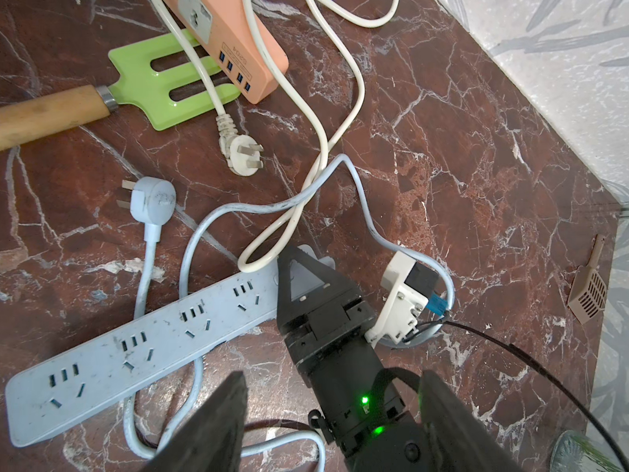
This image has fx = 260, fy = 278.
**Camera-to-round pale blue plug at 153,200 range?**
~21.8 cm

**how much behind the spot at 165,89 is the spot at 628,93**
~17.5 cm

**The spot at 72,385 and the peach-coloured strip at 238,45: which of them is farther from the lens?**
The peach-coloured strip at 238,45

